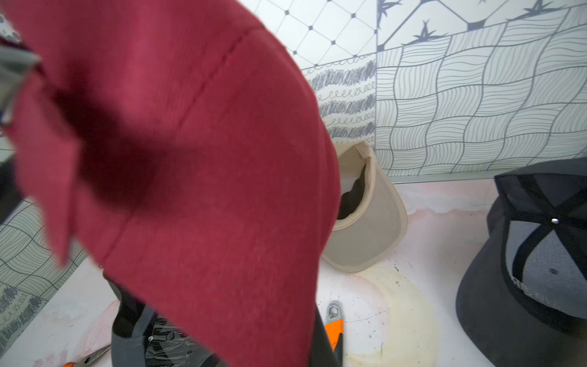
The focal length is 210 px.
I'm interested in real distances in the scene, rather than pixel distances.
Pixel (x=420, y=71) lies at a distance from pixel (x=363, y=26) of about twelve centimetres.
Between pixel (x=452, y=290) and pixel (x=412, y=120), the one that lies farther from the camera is pixel (x=412, y=120).
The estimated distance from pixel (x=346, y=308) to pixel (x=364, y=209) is sixteen centimetres.
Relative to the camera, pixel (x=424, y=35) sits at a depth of thirty-two centimetres.
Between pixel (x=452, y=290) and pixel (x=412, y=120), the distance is twenty-nine centimetres.
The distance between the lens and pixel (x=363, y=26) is thirty-three centimetres.
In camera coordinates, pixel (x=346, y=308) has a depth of thirty-three centimetres.
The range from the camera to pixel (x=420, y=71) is thirty-six centimetres.
